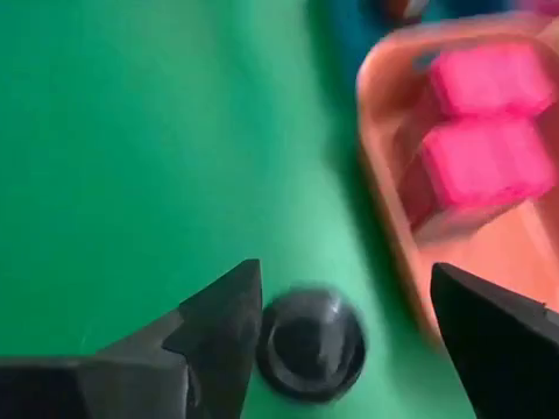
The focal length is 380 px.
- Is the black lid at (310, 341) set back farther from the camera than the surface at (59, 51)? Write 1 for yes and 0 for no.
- 0
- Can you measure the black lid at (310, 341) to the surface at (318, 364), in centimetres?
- Approx. 0.9 centimetres.
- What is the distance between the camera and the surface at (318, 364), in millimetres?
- Approx. 143 millimetres.
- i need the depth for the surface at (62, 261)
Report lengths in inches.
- Approx. 10.5 inches.
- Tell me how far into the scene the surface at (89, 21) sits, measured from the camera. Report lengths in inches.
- Approx. 13.2 inches.
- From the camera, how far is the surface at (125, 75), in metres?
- Approx. 0.318 metres.
